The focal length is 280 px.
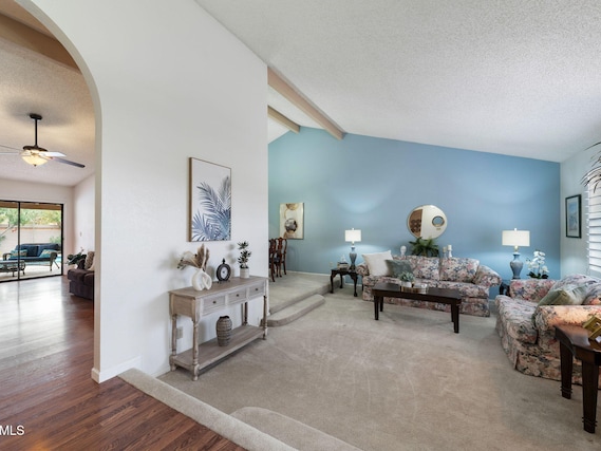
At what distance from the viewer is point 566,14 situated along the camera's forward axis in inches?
76.6

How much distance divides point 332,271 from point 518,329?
3613mm

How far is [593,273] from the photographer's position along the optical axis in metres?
3.94

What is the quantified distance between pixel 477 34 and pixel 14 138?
683cm

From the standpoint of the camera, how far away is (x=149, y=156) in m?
2.38

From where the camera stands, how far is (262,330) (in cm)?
332

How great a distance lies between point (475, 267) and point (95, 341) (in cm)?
568

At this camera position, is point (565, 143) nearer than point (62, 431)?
No

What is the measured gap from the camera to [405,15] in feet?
7.79

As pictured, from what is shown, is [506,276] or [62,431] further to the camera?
[506,276]

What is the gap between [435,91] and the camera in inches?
136

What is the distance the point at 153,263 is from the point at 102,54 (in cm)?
173

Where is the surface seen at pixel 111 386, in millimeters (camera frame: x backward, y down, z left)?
(-1971, 1192, 1409)

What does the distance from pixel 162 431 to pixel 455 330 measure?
362 centimetres

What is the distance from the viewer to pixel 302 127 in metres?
7.52

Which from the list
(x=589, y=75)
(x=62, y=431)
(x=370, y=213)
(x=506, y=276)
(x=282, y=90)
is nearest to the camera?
(x=62, y=431)

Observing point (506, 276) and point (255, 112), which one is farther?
point (506, 276)

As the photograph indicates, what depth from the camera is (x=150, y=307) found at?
2370 millimetres

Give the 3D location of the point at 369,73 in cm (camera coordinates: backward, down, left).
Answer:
(-342, -187, -83)

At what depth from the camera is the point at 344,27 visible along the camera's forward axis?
274 centimetres

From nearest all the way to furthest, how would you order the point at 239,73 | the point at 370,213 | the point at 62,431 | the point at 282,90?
the point at 62,431 < the point at 239,73 < the point at 282,90 < the point at 370,213

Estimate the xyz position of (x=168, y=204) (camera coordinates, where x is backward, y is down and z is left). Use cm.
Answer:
(-256, -20, 127)

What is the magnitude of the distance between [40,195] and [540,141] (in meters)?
10.8
